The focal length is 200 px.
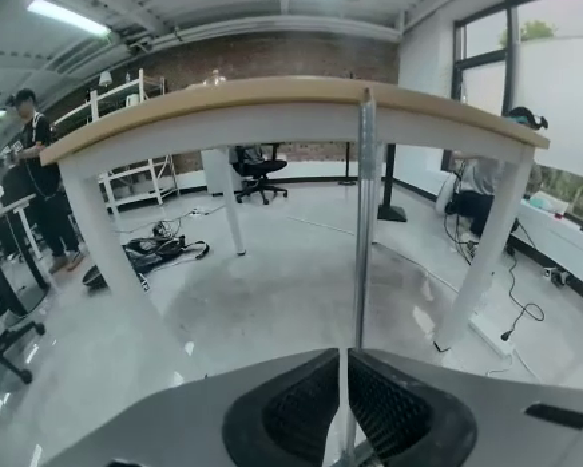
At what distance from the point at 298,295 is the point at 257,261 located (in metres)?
0.391

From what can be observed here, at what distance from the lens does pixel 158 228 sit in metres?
1.637

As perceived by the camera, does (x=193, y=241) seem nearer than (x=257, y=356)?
No

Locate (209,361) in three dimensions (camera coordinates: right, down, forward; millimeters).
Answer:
(-306, 436, 624)

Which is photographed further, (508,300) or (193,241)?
(193,241)

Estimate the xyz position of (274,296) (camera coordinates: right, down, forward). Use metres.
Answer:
(-0.082, 0.285, 0.906)

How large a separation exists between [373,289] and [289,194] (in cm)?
189.1

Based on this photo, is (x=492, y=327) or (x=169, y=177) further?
(x=169, y=177)

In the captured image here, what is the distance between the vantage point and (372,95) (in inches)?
8.14

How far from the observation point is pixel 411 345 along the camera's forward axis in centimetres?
56.7

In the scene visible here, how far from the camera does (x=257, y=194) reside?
8.698ft

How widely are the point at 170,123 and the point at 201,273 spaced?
3.375 ft

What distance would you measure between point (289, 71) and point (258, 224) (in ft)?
7.870

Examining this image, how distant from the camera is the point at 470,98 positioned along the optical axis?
157.8 cm

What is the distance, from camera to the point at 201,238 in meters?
1.565

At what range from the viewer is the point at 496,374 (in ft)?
1.189

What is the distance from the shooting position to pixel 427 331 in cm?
60.7

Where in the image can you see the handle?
[364, 222]
